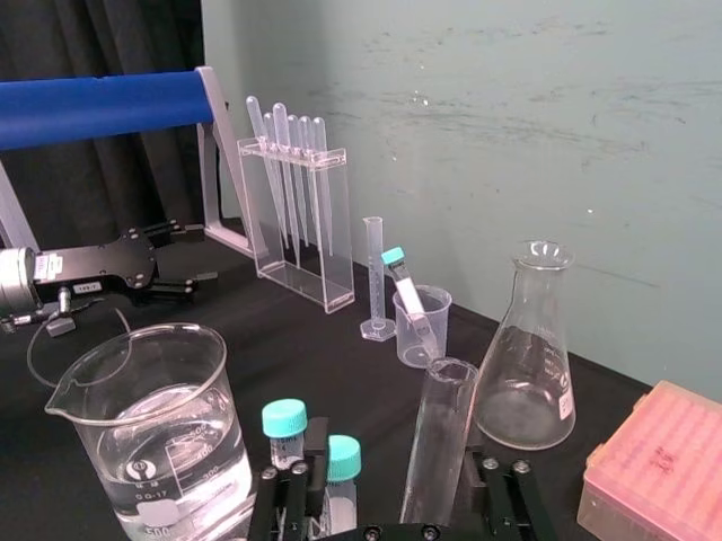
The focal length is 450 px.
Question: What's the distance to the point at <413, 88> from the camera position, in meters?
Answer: 0.806 m.

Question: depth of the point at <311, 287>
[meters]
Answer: 0.586 m.

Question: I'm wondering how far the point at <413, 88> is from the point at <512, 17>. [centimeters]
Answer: 21.5 cm.

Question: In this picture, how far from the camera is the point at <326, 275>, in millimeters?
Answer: 516 mm.

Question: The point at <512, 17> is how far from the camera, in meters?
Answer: 0.632 m.

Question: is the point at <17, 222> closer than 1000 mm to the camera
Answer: Yes.

